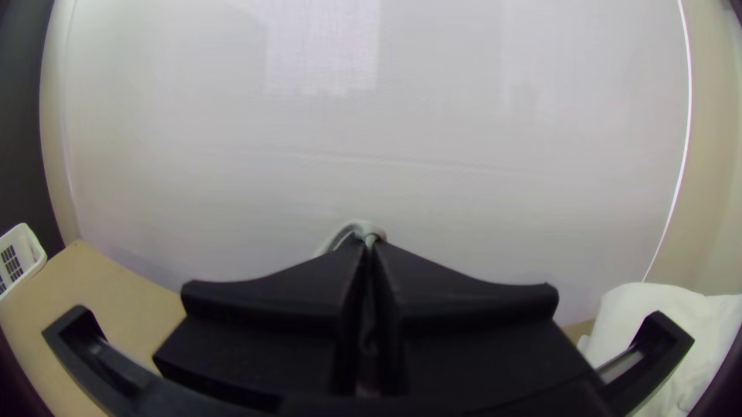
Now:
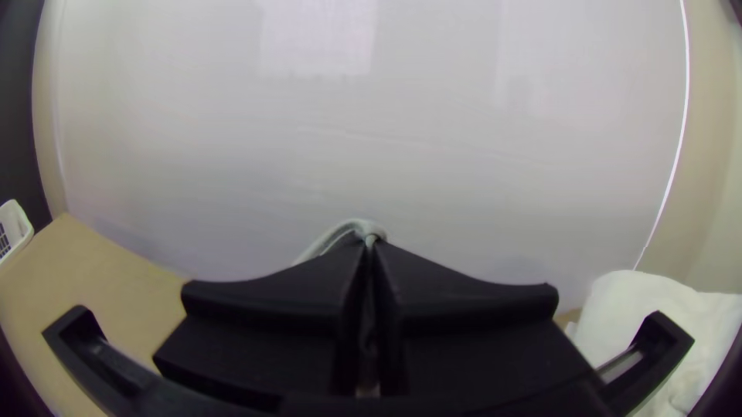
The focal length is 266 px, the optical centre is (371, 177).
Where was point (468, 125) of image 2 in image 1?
[475, 139]
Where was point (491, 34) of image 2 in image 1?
[495, 45]
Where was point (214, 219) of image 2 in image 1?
[222, 236]
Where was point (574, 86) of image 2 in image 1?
[580, 94]
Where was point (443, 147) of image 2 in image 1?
[450, 162]
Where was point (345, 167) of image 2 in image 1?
[352, 185]
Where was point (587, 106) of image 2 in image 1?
[593, 114]
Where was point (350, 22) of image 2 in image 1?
[353, 37]
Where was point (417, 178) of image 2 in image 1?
[425, 194]
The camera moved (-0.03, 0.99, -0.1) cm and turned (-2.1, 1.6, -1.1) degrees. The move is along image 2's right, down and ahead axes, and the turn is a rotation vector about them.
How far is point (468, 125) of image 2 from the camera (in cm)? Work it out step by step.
Match in image 1: (475, 139)
Lens distortion: small
Corrected for the turn = (475, 139) rotated by (2.1, -1.6, 1.1) degrees = (468, 131)
Disparity in y = 131 - 125 = 6 px, too small to triangulate
Depth by eye: about 34.4 cm
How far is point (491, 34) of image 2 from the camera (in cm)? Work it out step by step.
Match in image 1: (495, 45)
Lens distortion: too large to triangulate
Depth by eye: about 30.1 cm
